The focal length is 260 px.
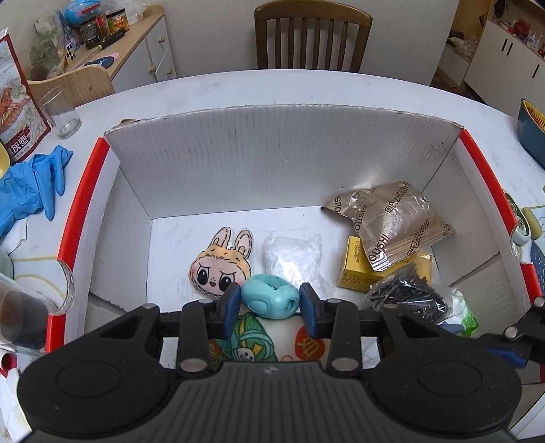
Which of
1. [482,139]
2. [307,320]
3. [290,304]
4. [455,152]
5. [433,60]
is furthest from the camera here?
[433,60]

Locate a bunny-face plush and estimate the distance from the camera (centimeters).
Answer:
[223, 267], 17.9 centimeters

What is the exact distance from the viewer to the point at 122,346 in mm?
59

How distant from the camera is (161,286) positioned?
0.200 m

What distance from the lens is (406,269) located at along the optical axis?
156 mm

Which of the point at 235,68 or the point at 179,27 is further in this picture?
the point at 235,68

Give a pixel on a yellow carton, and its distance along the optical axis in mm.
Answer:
(359, 270), 174 mm

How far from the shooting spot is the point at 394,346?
61mm

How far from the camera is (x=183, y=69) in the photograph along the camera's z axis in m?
0.902

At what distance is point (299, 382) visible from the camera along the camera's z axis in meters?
0.052

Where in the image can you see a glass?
(60, 113)

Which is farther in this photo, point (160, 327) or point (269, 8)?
point (269, 8)

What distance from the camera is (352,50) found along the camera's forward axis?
85.7 cm

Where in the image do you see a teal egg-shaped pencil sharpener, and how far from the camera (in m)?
(271, 300), 0.137 m

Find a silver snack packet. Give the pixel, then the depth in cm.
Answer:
(386, 225), 17.5 cm

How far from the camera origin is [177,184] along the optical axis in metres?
0.198

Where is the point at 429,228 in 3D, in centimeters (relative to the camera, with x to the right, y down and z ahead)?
(12.6, 0.5, 18.0)

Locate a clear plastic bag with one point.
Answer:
(293, 256)

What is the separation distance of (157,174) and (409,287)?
19.5 centimetres

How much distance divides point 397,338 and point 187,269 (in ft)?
0.593

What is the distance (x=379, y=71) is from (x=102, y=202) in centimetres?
128.9

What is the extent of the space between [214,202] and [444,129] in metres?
0.205

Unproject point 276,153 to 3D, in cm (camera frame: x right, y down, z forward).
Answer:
(0.3, -5.0, 18.4)
